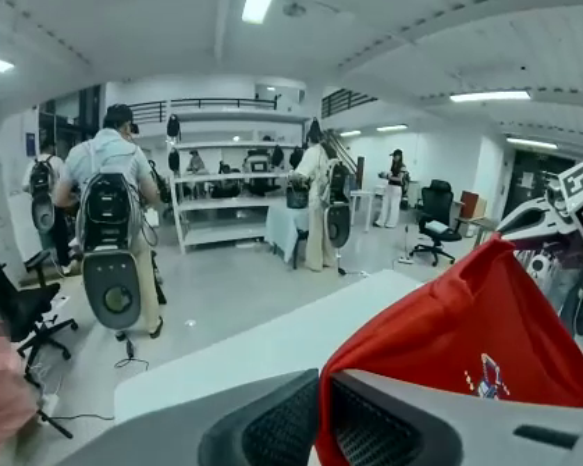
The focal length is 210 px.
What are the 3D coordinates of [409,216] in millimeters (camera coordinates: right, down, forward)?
(2916, -492, 4774)

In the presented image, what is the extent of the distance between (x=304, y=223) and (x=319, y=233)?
0.191 meters

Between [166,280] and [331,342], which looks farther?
[166,280]

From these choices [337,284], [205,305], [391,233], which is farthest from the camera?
[391,233]

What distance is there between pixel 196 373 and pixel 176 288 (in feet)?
6.486

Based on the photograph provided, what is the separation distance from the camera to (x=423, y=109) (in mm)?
3754

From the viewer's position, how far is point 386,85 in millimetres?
3443

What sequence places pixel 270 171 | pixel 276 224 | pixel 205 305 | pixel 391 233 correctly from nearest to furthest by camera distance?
1. pixel 205 305
2. pixel 276 224
3. pixel 270 171
4. pixel 391 233

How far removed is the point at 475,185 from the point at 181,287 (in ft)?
19.009

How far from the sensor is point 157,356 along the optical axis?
3.768ft

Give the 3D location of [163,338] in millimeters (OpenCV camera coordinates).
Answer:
(-957, 728, 1311)

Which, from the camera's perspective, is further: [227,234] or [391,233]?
[391,233]

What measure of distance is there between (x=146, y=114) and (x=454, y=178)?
9.944 metres

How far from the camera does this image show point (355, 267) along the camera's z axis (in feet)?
7.813

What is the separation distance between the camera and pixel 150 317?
4.258 feet

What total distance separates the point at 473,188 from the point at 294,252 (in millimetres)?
4534

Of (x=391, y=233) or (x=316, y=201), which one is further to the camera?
(x=391, y=233)

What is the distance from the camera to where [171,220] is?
412.0 centimetres

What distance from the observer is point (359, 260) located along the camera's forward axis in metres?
2.563

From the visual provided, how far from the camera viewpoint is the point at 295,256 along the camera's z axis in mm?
2358

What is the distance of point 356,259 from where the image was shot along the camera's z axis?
2.613m

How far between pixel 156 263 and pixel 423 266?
3475mm

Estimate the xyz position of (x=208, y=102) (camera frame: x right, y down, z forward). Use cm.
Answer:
(-310.4, -483.2, 717.5)
